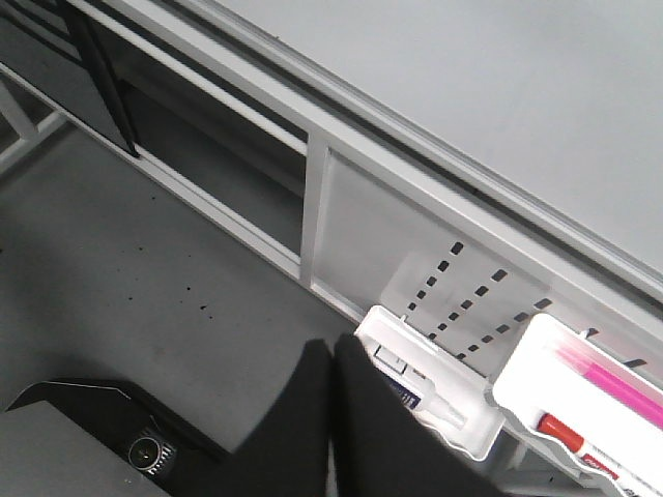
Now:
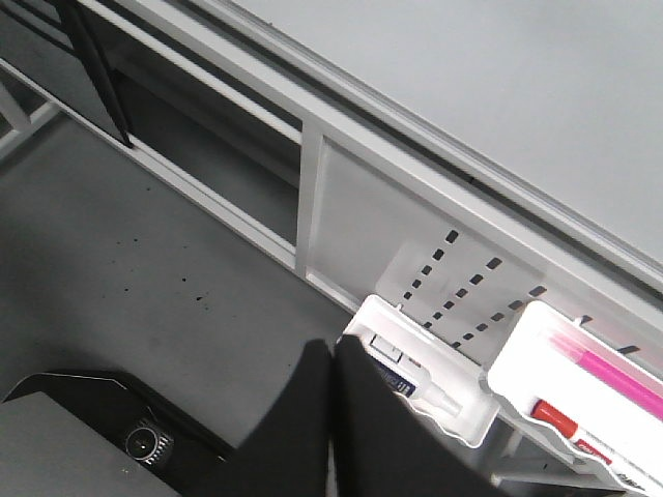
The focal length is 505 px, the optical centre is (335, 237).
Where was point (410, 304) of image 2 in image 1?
[415, 315]
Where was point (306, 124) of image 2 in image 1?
[311, 136]
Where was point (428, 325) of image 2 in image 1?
[433, 336]
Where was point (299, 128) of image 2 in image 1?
[305, 140]
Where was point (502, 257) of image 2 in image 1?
[508, 269]
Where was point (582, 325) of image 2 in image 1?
[588, 338]
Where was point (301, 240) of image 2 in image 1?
[306, 250]
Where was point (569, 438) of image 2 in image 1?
[575, 452]
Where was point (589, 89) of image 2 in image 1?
[596, 104]
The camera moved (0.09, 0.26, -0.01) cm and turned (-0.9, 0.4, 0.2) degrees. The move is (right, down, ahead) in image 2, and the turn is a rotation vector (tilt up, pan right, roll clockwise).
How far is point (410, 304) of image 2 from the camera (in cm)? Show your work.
Match in image 1: (415, 315)
Lens distortion: small
Without the rotation = (415, 315) rotated by (0.9, -0.4, -0.2) degrees = (411, 307)
Shift in y = 307 - 304 = 3 px, too small to triangulate
Depth by eye ~ 59.7 cm
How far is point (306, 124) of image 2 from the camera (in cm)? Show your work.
Match in image 1: (311, 136)
Lens distortion: small
Without the rotation = (311, 136) rotated by (0.9, -0.4, -0.2) degrees = (307, 128)
Shift in y = 128 - 124 = 4 px, too small to triangulate
Depth by eye ~ 40.1 cm
